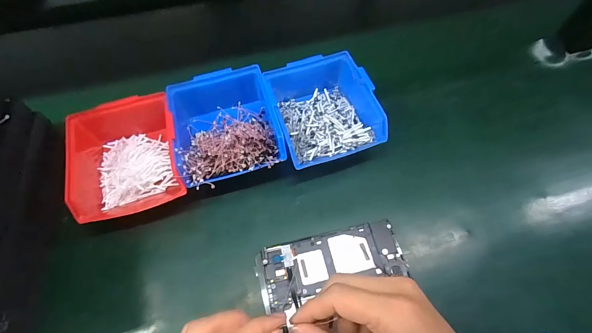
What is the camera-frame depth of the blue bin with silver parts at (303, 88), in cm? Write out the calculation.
Edge pixels: (310, 57), (345, 156)
Real span across the line of sight ≈ 13.9 cm
Apparent span = sqrt((345 - 310)^2 + (156 - 57)^2) = 105 px
Focal length ≈ 300 px
Depth = focal length * real span / apparent span = 300 * 13.9 / 105 = 39.7 cm
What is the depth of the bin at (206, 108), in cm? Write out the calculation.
Edge pixels: (173, 145), (277, 117)
Real span across the line of sight ≈ 13.6 cm
Apparent span = sqrt((277 - 173)^2 + (145 - 117)^2) = 108 px
Depth = focal length * real span / apparent span = 300 * 13.6 / 108 = 37.8 cm
